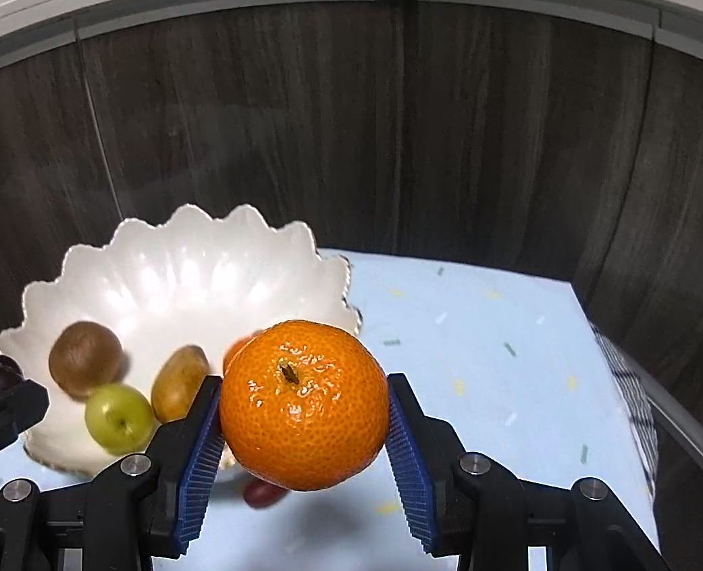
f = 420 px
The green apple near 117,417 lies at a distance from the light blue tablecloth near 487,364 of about 27.7 centimeters.
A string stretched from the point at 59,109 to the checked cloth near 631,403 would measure 65.8 centimeters.
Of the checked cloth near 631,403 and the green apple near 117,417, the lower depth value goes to the green apple.
